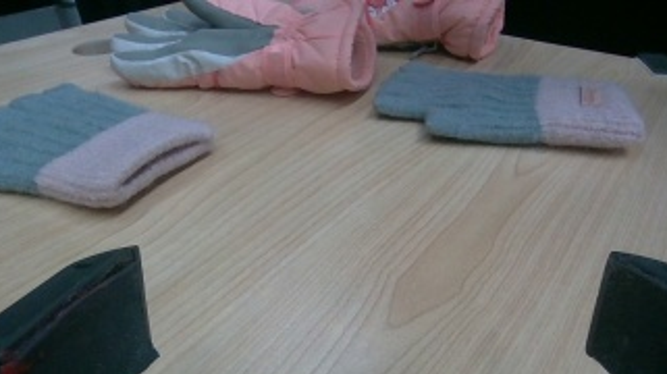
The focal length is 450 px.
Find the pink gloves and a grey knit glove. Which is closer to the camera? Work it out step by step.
Pink gloves: pixel (302, 40), depth ≈ 29.7 cm
Grey knit glove: pixel (73, 150), depth ≈ 23.7 cm
Compare the depths: 23.7 < 29.7
Closer: grey knit glove
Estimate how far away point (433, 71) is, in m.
0.33
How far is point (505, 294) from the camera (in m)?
0.17
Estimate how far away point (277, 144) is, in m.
0.27
